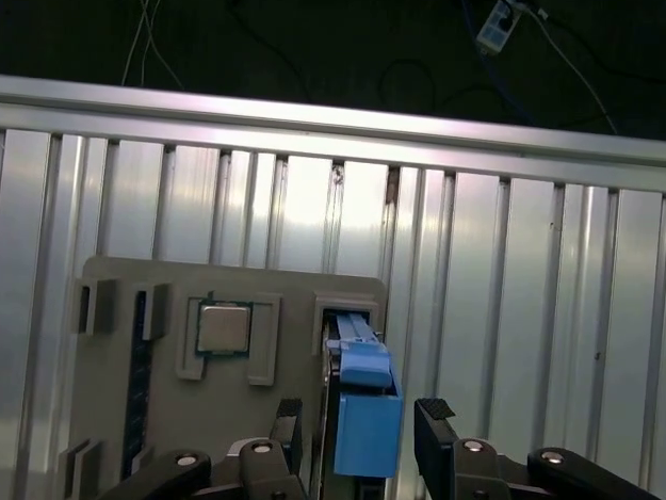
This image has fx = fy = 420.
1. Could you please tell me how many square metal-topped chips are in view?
Just one.
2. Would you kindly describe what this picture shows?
A robot gripper is positioned around a blue part standing in a grey fixture, which rests on a silver ribbed metal surface beside a dark area with loose cables.
3. Estimate depth: the point at (x=368, y=434). A rough figure will do.
Roughly 14 cm.
4. Let me know the depth of the grey tray at (x=294, y=286). A rough figure will do.
Roughly 29 cm.
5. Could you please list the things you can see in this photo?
There is a grey holder with a square chip and a blue part in it, a ribbed metal surface, black gripper fingers, and some cables with a white plug or power strip on the dark floor.
